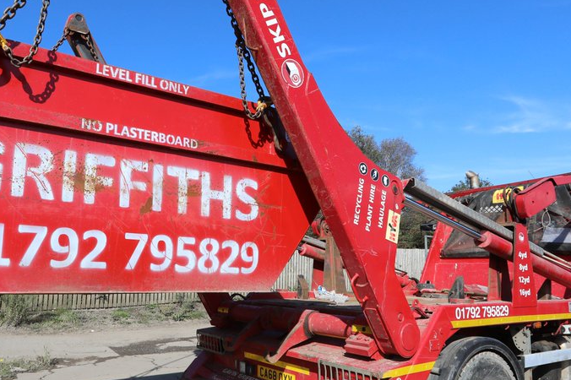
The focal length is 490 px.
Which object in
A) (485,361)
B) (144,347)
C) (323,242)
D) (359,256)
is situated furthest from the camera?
(144,347)

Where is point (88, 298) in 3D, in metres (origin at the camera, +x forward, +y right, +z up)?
(13.78, -5.79, -3.19)

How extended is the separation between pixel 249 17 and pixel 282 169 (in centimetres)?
113

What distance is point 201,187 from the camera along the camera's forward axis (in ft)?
11.0

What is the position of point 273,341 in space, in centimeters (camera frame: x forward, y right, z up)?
(452, -12, -140)

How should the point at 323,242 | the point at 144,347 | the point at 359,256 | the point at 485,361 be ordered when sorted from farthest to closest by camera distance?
the point at 144,347
the point at 323,242
the point at 485,361
the point at 359,256

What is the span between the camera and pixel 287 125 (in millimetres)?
3372

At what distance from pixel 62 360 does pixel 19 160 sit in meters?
6.91

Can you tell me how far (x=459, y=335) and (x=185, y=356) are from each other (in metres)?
6.22

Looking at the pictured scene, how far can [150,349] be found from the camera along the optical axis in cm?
989

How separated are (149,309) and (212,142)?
1223 cm

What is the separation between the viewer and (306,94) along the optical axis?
3.41 metres

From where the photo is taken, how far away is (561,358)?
519 cm

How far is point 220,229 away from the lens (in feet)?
11.2

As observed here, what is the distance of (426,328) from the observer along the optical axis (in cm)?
376

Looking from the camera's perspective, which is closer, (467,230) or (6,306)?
(467,230)

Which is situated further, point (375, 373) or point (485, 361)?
point (485, 361)

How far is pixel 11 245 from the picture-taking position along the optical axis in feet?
8.55

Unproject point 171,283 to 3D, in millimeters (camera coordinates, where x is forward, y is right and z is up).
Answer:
(3145, -747, -612)

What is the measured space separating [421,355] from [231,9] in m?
2.83

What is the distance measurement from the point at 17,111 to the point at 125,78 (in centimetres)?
73

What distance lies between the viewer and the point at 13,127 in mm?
2678

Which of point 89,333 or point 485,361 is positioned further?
point 89,333
